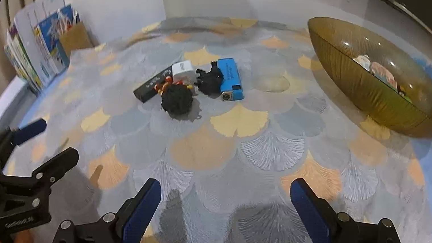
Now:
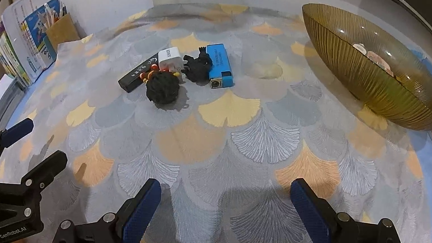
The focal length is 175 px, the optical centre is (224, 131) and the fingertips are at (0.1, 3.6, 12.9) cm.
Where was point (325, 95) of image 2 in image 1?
[329, 107]
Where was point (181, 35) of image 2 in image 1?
[194, 48]
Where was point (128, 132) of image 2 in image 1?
[143, 139]
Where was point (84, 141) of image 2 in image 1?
[100, 146]
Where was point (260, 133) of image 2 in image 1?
[268, 143]
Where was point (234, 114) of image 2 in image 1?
[244, 125]
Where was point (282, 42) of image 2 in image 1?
[289, 56]
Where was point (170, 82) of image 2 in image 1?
[184, 95]
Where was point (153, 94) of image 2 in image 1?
[168, 105]
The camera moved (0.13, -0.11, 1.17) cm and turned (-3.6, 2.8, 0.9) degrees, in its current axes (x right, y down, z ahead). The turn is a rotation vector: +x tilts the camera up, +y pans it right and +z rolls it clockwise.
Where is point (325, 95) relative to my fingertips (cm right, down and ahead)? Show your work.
Match in image 1: (329, 107)
Lens distortion: too large to triangulate
Estimated depth ≈ 16.8 cm
Right of the camera ≈ 11.2 cm
Down from the camera ≈ -4.0 cm
Offset = (right, down, depth) − fingertips = (11.2, -4.0, 16.8) − (0.1, 3.6, 12.9) = (11.1, -7.6, 3.9) cm
Between the fingers? no
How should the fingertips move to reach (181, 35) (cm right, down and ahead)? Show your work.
Match in image 1: (194, 48)
Lens distortion: too large to triangulate
Estimated depth ≈ 24.1 cm
Right of the camera ≈ -6.8 cm
Down from the camera ≈ -15.1 cm
Offset = (right, down, depth) − fingertips = (-6.8, -15.1, 24.1) − (0.1, 3.6, 12.9) = (-6.9, -18.7, 11.2) cm
Between the fingers? no
